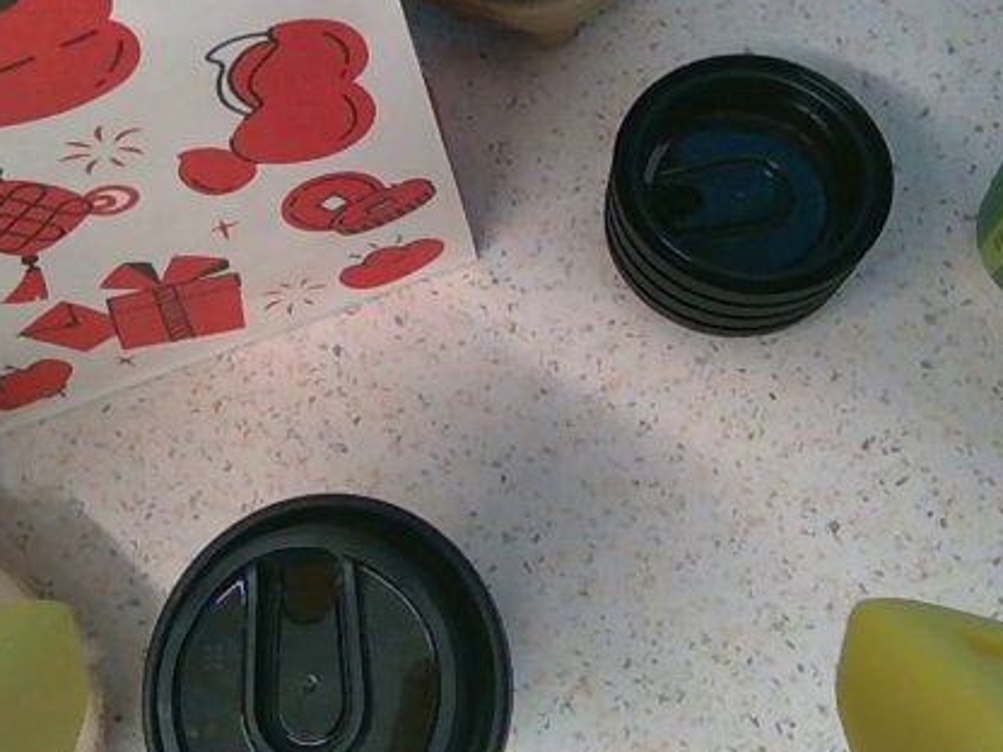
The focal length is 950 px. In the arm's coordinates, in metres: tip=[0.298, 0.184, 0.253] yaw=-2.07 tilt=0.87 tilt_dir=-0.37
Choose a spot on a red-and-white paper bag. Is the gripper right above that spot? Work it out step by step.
Red-and-white paper bag: pixel (30, 22)
Where the gripper would land: (562, 680)
Error right in the picture ≈ -0.100 m
Error up in the picture ≈ 0.130 m
Picture right, in the arm's axes = (cos(yaw), sin(yaw)) = (cos(-2.07), sin(-2.07)) = (-0.479, -0.878)
Picture up, in the arm's axes = (-sin(yaw), cos(yaw)) = (0.878, -0.479)
Move = error right × picture right + error up × picture up = -0.100 × (-0.479, -0.878) + 0.130 × (0.878, -0.479) = (0.162, 0.026) m
Target = tip + move = (0.298, 0.184) + (0.162, 0.026) = (0.460, 0.210) m
Distance to move = √(0.162² + 0.026²) = 0.164 m
Lined up (within 0.02 m)? 0.164 ≥ 0.02, so no
